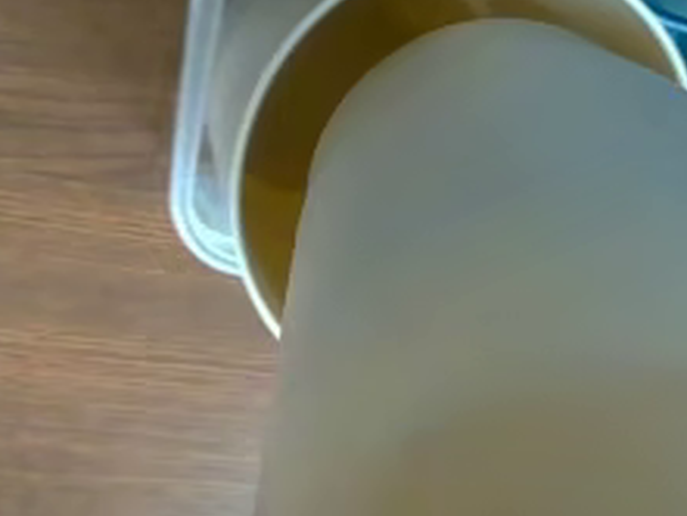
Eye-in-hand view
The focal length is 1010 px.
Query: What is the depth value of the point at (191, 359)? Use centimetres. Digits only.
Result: 37
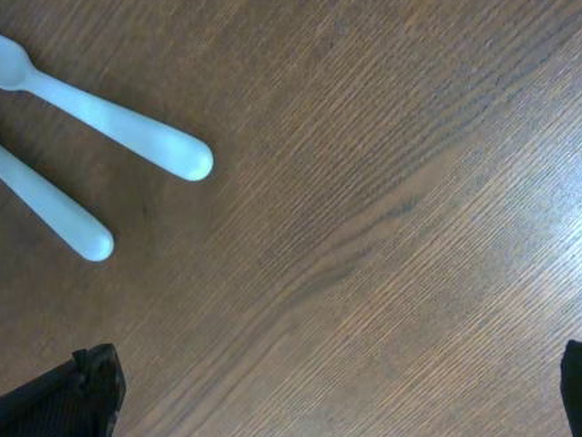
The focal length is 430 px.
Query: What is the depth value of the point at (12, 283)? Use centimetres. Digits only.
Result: 27
